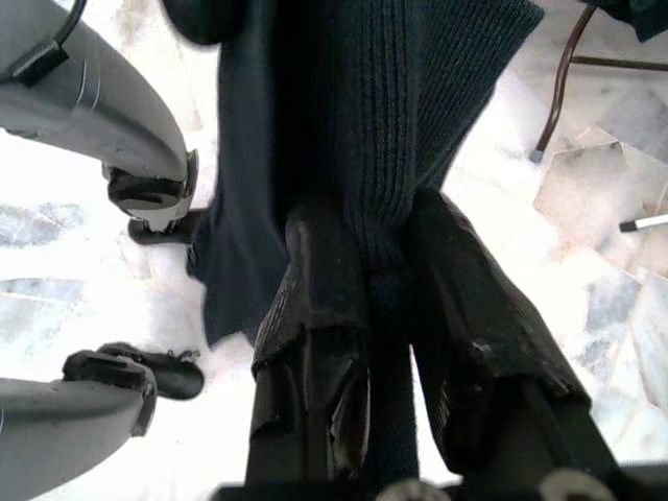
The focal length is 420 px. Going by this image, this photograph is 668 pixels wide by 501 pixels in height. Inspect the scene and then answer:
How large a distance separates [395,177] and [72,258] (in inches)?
33.85

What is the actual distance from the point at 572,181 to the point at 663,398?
52.3cm

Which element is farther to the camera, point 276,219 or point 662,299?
point 662,299

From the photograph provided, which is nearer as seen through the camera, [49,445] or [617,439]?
[49,445]

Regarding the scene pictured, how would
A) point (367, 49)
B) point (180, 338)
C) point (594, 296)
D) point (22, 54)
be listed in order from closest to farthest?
point (367, 49), point (22, 54), point (180, 338), point (594, 296)

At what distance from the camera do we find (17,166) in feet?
2.598

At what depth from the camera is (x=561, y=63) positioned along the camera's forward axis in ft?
3.020

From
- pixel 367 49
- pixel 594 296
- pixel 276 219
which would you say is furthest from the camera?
pixel 594 296

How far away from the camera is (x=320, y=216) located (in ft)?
0.245

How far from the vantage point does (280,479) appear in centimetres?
6.2

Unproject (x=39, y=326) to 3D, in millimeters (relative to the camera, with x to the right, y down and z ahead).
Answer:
(-526, 141, 742)

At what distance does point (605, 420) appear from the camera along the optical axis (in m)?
0.896

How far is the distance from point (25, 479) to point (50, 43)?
0.934ft

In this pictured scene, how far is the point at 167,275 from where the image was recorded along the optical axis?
79.4 cm

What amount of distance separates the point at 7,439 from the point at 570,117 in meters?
1.191

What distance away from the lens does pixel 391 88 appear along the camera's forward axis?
0.067m

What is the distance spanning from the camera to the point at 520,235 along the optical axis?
37.52 inches

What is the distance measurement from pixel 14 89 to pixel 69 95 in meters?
0.035

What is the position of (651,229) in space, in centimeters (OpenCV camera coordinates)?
(76.7, -4.2, 101.3)

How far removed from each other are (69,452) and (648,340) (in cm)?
111.5

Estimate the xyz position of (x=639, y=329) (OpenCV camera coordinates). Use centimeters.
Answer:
(69.4, 18.9, 95.5)

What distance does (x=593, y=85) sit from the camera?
1070 mm
